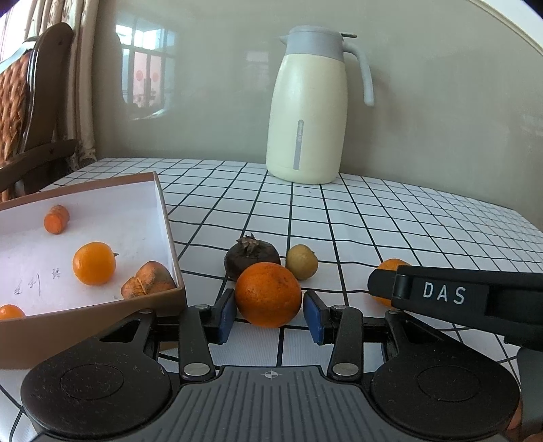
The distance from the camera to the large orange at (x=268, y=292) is 13cm.
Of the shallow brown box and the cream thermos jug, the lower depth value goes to the shallow brown box.
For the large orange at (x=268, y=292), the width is 4cm.
